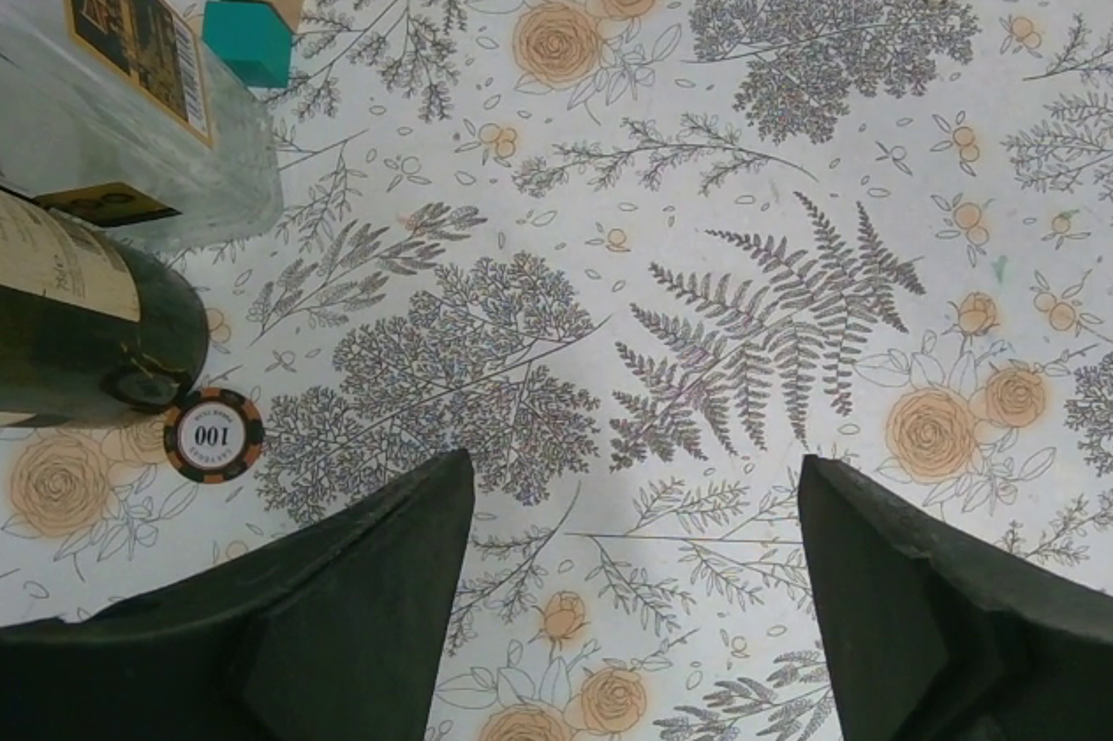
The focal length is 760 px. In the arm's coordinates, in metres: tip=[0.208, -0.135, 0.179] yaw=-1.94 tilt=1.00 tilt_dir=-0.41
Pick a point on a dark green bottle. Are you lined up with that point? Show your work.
Dark green bottle: pixel (2, 300)
Going straight down, the gripper lands at: (618, 473)
Gap right in the picture ≈ -0.172 m
Gap up in the picture ≈ 0.047 m
Picture right, in the arm's axes = (cos(yaw), sin(yaw)) = (cos(-1.94), sin(-1.94)) = (-0.361, -0.933)
Picture up, in the arm's axes = (-sin(yaw), cos(yaw)) = (0.933, -0.361)
Move = gap right × picture right + gap up × picture up = -0.172 × (-0.361, -0.933) + 0.047 × (0.933, -0.361) = (0.106, 0.144) m
Target = tip + move = (0.208, -0.135) + (0.106, 0.144) = (0.314, 0.009) m
Distance to move = √(0.106² + 0.144²) = 0.179 m
Lined up (within 0.02 m)? 0.179 ≥ 0.02, so no
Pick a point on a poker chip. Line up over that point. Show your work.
Poker chip: pixel (213, 435)
Going straight down, the gripper lands at: (618, 473)
Gap right in the picture ≈ -0.167 m
Gap up in the picture ≈ 0.016 m
Picture right, in the arm's axes = (cos(yaw), sin(yaw)) = (cos(-1.94), sin(-1.94)) = (-0.361, -0.933)
Picture up, in the arm's axes = (-sin(yaw), cos(yaw)) = (0.933, -0.361)
Move = gap right × picture right + gap up × picture up = -0.167 × (-0.361, -0.933) + 0.016 × (0.933, -0.361) = (0.075, 0.150) m
Target = tip + move = (0.208, -0.135) + (0.075, 0.150) = (0.283, 0.015) m
Distance to move = √(0.075² + 0.150²) = 0.168 m
Lined up already (within 0.02 m)? 0.168 ≥ 0.02, so no
